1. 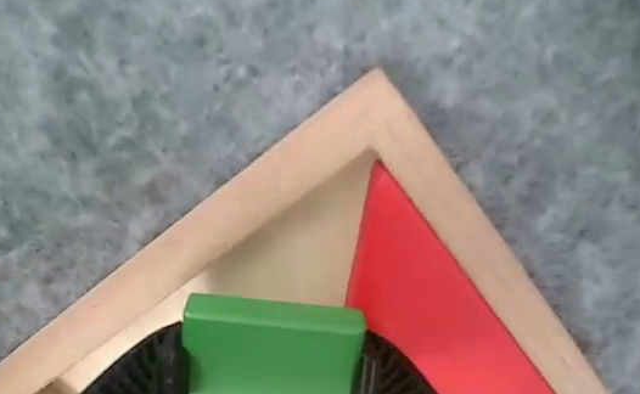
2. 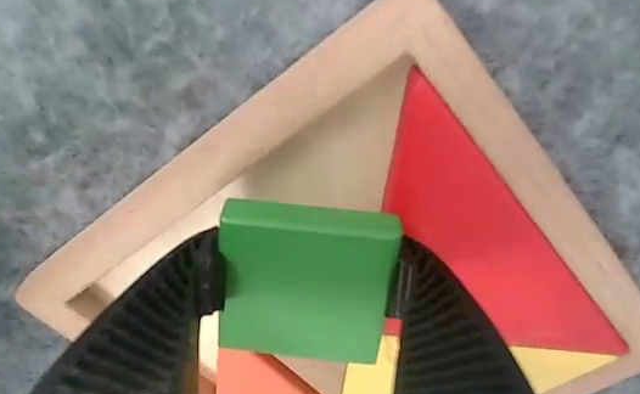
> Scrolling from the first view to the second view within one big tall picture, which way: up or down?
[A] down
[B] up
[A]
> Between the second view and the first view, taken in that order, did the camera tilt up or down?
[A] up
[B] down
[A]
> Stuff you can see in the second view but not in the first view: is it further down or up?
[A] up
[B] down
[B]
